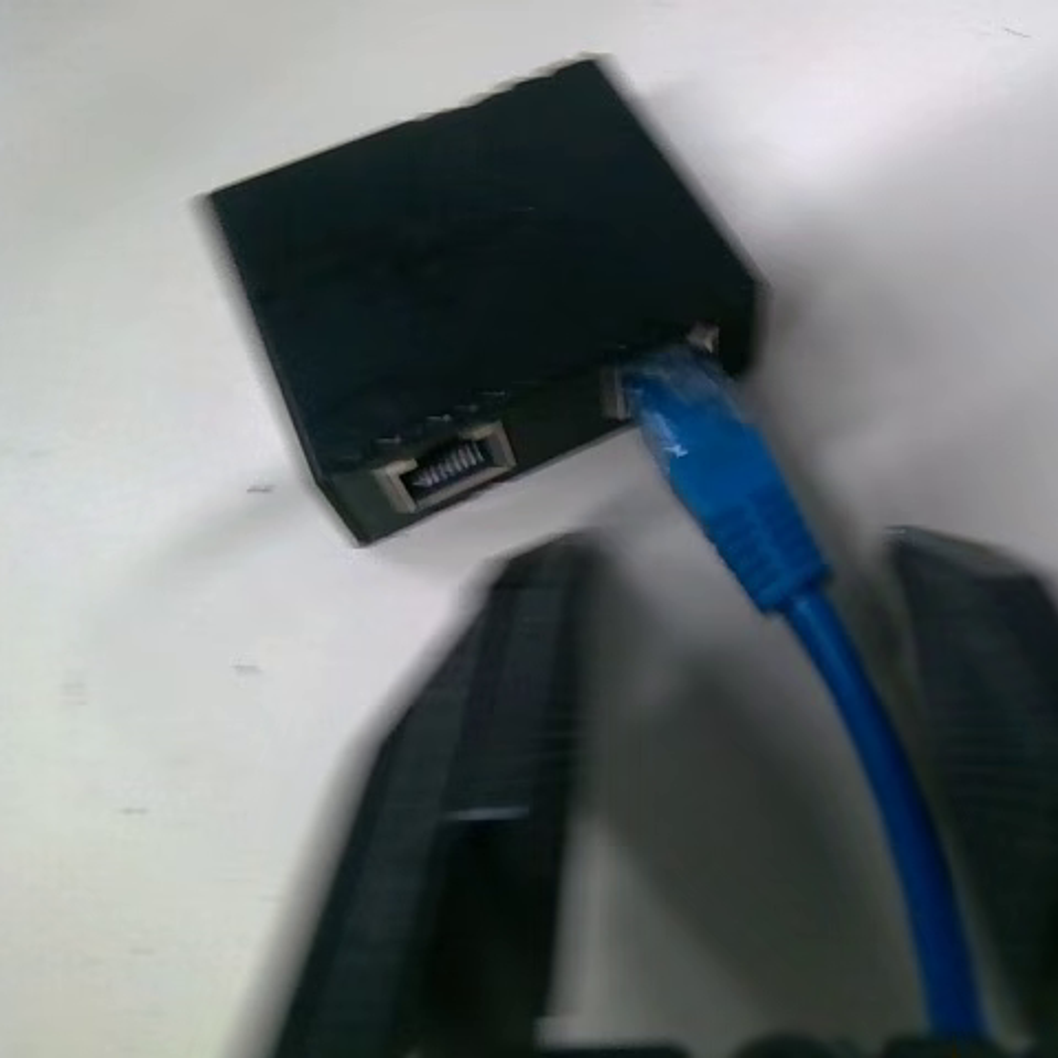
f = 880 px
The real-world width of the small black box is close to 53 mm.
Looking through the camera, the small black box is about 101 mm away.
